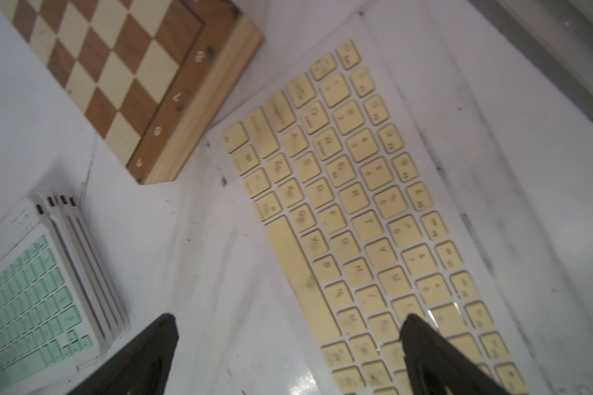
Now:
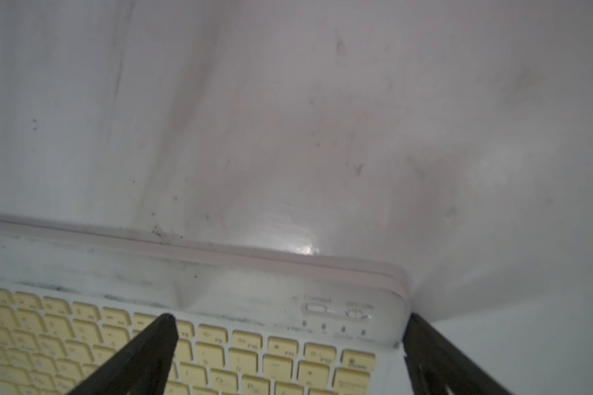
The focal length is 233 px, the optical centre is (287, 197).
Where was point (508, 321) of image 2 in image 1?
out of view
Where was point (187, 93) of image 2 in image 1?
[245, 311]
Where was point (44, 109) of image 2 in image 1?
[187, 313]
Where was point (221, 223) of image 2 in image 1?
[261, 369]
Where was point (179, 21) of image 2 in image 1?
[241, 286]
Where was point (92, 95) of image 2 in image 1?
[207, 309]
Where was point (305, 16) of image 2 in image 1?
[287, 287]
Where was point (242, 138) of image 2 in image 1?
[267, 329]
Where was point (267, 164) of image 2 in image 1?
[280, 341]
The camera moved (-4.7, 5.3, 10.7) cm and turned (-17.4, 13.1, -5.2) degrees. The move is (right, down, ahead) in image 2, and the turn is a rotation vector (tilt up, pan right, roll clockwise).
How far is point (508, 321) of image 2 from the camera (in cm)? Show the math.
Same point in image 1: out of view, so can't triangulate
Estimated depth ≈ 9.0 cm
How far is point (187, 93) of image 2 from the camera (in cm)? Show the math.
Same point in image 1: (245, 311)
Lens distortion: small, but non-square pixels can throw off triangulation
Estimated depth ≈ 7.7 cm
